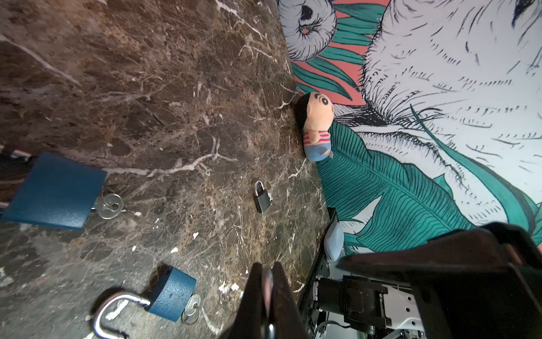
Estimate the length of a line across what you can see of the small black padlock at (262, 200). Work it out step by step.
Actual size ≈ 5.2 cm
Endpoints: (257, 181), (265, 211)
Apparent size = √((265 - 257)² + (211 - 181)²) = 31 px
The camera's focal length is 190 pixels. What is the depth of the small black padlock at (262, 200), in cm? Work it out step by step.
Depth = focal length × actual size / apparent size = 190 × 5.2 / 31 = 31.9 cm
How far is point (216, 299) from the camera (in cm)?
24.2
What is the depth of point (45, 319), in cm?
13.0
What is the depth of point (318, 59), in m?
0.600
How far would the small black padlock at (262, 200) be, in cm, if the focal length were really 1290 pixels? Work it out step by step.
Depth = focal length × actual size / apparent size = 1290 × 5.2 / 31 = 216.4 cm
